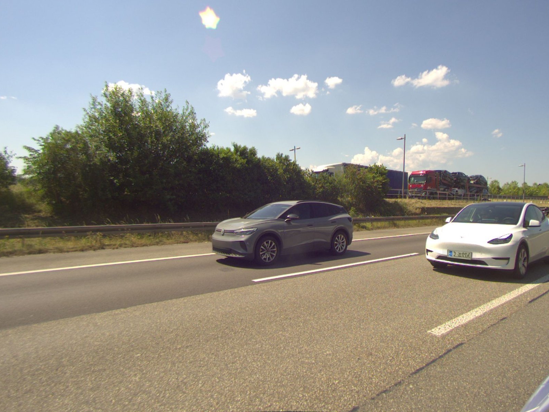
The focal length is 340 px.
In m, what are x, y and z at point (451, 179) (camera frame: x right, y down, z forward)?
(22.76, -3.28, 42.78)

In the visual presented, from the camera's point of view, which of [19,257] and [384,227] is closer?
[19,257]

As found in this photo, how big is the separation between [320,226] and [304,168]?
15051 mm

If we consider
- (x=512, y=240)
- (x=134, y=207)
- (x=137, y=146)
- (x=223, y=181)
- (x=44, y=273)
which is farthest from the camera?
(x=223, y=181)

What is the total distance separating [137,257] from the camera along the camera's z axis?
9.74 metres

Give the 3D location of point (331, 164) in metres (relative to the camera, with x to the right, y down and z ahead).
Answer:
(6.09, -4.24, 35.93)

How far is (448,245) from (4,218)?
15.4 meters

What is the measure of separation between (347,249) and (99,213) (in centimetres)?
1122

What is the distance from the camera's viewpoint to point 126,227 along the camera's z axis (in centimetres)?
1246

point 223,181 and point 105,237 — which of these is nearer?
point 105,237

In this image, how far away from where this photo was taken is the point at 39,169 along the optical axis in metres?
13.9

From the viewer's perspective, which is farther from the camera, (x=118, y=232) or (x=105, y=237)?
(x=105, y=237)

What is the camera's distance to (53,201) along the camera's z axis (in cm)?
1453

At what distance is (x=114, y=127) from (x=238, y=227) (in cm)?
944

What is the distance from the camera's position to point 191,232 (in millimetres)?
15128

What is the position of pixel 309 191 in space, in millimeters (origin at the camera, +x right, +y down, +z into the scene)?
(2377, -929, 22785)

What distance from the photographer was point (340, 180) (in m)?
25.4

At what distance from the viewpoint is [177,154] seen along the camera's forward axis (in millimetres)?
16971

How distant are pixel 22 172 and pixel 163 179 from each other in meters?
5.14

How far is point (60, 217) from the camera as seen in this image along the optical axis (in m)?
14.4

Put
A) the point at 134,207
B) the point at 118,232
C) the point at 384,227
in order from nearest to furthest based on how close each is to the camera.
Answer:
the point at 118,232 → the point at 134,207 → the point at 384,227

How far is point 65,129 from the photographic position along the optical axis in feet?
45.8

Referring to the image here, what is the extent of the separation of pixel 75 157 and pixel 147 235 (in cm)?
401
